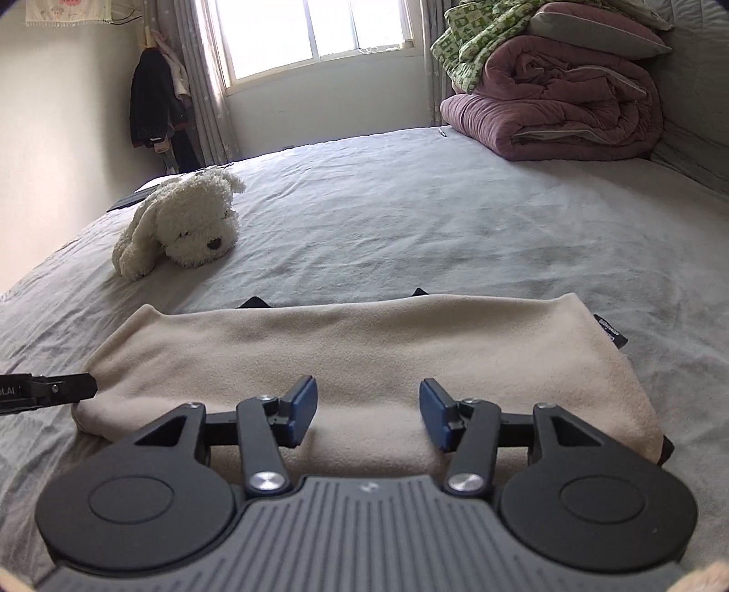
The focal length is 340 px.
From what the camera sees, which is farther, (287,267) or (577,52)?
(577,52)

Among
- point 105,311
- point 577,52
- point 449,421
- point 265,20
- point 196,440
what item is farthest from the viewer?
point 265,20

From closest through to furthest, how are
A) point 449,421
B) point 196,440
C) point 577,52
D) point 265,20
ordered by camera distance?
point 196,440 → point 449,421 → point 577,52 → point 265,20

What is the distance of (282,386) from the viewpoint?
0.564 ft

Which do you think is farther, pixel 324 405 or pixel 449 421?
pixel 324 405

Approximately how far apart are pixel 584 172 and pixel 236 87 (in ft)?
7.760

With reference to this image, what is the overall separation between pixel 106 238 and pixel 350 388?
0.991 meters

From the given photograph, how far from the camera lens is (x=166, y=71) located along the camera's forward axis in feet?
5.299

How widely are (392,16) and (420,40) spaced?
0.331 meters

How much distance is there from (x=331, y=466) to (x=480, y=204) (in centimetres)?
39.9

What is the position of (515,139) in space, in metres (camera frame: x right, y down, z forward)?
(0.323, -0.353, 0.624)

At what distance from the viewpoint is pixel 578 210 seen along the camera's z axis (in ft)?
1.230

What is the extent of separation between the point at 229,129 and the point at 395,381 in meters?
2.513

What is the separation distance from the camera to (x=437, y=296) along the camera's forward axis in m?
0.207

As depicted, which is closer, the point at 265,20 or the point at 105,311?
the point at 105,311

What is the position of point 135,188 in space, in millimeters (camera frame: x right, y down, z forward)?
(-1637, -805, 1883)

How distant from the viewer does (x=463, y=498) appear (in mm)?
52

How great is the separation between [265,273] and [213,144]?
225.8 cm

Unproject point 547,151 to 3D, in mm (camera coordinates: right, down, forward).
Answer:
(394, -329, 610)

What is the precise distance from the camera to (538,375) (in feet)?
0.475

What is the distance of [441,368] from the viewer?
6.57 inches

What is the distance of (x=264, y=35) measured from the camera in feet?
5.968

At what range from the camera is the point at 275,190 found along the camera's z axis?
67.3 centimetres
